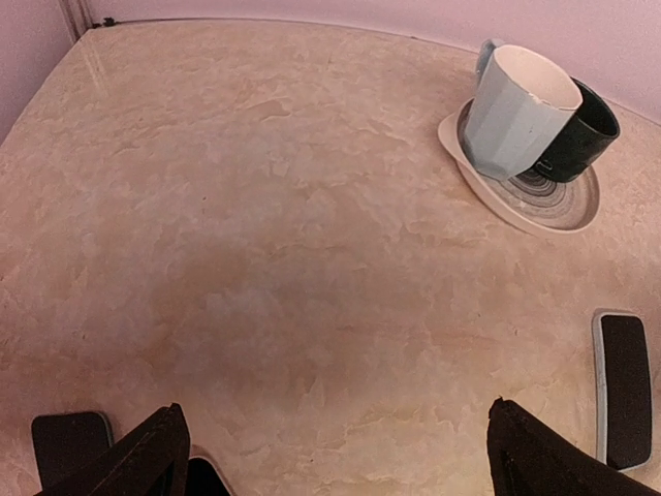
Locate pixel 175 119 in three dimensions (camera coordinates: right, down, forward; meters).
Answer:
(-0.158, -0.130, 0.330)

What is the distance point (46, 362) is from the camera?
21.2cm

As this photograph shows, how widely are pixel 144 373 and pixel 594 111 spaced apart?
1.581 ft

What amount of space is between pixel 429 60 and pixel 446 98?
0.264 feet

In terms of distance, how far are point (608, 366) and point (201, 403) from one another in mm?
336

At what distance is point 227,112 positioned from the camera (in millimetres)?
341

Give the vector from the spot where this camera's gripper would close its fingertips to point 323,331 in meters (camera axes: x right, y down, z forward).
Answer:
(-0.007, 0.008, 0.159)

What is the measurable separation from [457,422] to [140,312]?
0.799ft

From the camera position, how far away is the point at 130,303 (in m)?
0.244

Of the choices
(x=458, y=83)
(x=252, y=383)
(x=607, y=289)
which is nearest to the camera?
(x=252, y=383)

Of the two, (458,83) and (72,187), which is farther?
(458,83)

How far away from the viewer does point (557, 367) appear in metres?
0.256

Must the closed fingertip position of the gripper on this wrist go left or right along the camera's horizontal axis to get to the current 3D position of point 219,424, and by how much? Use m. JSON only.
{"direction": "left", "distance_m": 0.075}

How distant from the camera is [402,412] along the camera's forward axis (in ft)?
0.761

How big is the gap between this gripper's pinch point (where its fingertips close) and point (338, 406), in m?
0.147

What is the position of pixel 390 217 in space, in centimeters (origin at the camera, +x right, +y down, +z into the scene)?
(5.0, -2.6, 30.4)

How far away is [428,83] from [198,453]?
1.440ft

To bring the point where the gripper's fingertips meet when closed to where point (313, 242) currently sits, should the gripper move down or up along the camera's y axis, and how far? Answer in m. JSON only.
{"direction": "up", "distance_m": 0.056}

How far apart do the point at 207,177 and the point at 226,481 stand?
0.790 feet

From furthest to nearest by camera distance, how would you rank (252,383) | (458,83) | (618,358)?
(458,83) > (618,358) > (252,383)

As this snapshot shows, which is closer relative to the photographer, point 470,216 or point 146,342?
point 146,342

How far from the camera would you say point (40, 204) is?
27.0 centimetres

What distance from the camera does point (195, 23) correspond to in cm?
42.1

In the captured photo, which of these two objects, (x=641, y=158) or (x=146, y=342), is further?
(x=641, y=158)

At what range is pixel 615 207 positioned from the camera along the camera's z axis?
35.4cm

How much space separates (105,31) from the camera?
407 millimetres

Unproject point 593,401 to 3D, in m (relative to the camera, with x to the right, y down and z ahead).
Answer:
(0.231, 0.134, 0.244)
